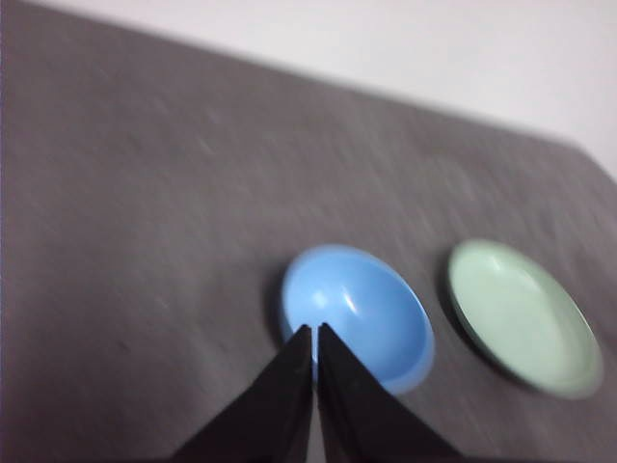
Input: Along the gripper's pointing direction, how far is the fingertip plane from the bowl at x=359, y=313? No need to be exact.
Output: Approx. 0.26 metres.
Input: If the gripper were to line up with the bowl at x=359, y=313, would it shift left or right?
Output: Right.
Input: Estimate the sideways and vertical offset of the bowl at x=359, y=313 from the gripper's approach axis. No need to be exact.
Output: Right by 0.04 metres and down by 0.15 metres.
